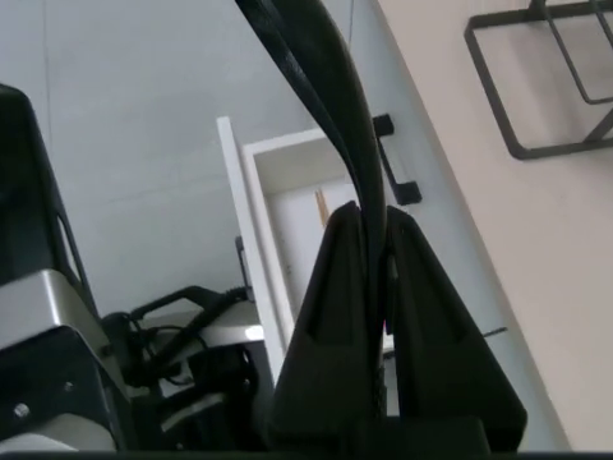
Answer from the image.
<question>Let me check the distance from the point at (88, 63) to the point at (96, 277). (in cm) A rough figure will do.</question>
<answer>roughly 73cm</answer>
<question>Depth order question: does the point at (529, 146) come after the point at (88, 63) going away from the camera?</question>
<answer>no</answer>
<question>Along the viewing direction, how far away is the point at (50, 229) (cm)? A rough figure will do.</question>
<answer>roughly 38cm</answer>
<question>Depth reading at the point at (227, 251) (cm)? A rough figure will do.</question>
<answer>roughly 114cm</answer>
